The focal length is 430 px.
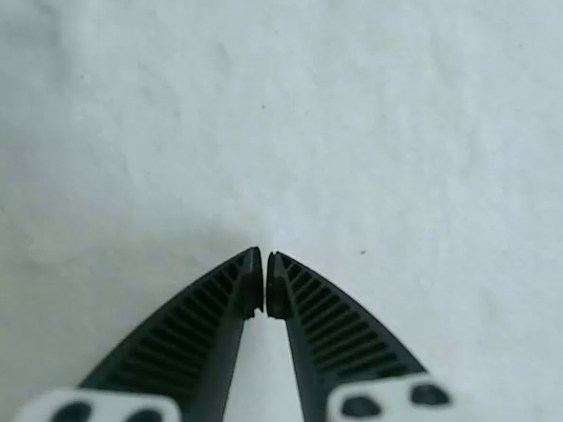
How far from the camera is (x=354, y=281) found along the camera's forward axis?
0.154 metres

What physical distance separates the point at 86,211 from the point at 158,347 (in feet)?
0.224

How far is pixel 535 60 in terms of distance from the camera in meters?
0.166

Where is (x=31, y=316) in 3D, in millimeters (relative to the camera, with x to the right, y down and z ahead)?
(-79, 34, 140)

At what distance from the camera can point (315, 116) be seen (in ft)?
0.501

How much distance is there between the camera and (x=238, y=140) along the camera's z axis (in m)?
0.148

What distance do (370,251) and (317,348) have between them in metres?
0.069

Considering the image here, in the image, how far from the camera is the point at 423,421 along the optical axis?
0.073 m

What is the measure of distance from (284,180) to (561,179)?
0.365 ft

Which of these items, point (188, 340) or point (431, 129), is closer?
point (188, 340)

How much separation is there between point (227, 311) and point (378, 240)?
0.071m

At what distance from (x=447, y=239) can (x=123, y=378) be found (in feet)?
0.395

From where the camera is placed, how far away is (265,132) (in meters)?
0.150

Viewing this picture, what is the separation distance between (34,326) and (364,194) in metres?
0.117

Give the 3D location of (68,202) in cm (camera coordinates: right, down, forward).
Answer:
(-6.8, -0.3, 14.2)

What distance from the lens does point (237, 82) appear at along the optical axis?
0.489 ft

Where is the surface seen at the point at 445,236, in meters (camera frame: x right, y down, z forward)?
(0.061, 0.010, 0.159)

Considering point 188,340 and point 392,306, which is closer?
point 188,340

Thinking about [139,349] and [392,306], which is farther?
[392,306]

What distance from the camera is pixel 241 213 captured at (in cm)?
14.7

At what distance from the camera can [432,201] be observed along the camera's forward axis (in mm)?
160
